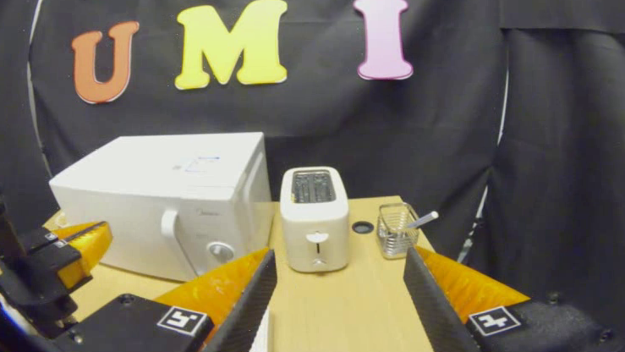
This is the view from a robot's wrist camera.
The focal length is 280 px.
Depth to the spot at (237,179), please. Tell me briefly.
Depth: 15.6 inches.

Distance from camera: which is greater, the spot at (441,197) or the spot at (248,187)? Tell me briefly.
I'd go with the spot at (441,197).

Estimate the distance between the camera and the spot at (390,198). Tell me briefly.
The camera is 30.3 inches from the spot at (390,198).

Is the distance from the camera to the spot at (211,112) smaller than the distance from the camera to the spot at (339,234)?
no

